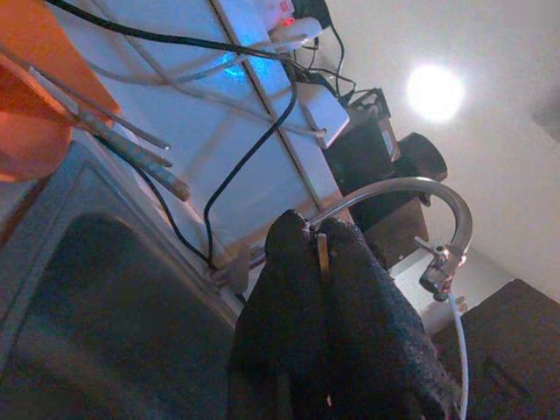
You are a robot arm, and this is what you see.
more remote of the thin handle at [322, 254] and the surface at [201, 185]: the surface at [201, 185]
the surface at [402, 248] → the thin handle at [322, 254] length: 692 millimetres
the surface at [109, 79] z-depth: 396 millimetres
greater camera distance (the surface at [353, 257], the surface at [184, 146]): the surface at [184, 146]
